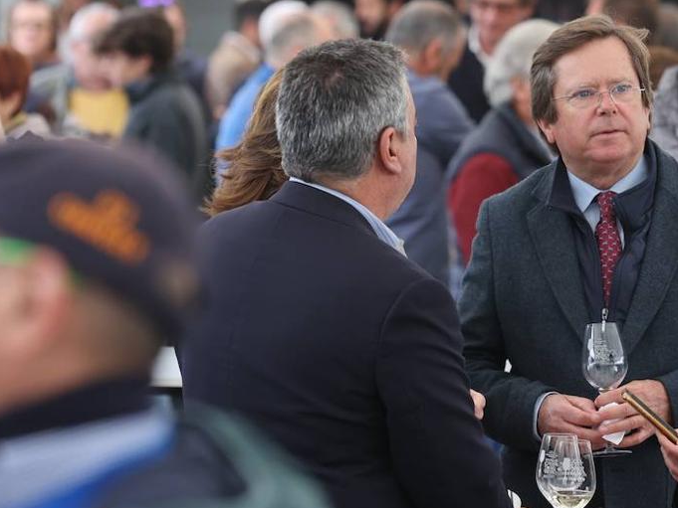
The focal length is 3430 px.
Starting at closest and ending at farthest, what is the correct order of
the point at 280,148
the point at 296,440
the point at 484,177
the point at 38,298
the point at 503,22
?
the point at 38,298 < the point at 296,440 < the point at 280,148 < the point at 484,177 < the point at 503,22

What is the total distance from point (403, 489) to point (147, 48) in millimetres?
8517

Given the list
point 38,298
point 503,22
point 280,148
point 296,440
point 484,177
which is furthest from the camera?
point 503,22

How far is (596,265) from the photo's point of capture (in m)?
6.88

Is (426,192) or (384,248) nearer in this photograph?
(384,248)

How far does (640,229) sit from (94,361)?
459 cm

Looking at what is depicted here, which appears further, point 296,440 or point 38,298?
point 296,440

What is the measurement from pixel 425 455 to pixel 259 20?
1154 centimetres

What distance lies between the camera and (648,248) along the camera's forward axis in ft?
22.3

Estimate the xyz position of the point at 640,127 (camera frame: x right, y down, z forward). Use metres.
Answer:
(0.61, -0.26, 6.92)

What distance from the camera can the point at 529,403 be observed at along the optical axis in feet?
21.7

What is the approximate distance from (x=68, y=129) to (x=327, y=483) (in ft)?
28.6

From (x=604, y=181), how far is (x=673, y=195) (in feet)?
0.58

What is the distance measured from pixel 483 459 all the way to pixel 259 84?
7.23 meters

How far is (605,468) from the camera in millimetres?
6700

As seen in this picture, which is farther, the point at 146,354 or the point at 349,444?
the point at 349,444

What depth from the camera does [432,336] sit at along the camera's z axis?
5.28 m

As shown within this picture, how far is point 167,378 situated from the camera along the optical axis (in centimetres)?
790

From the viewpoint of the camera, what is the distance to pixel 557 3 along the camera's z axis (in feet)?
78.3

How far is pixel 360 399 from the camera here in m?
5.32

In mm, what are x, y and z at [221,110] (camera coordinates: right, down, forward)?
(-553, -675, 16161)

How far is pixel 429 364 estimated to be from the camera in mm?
5263

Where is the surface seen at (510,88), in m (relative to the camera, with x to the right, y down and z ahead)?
(0.53, -0.51, 10.58)
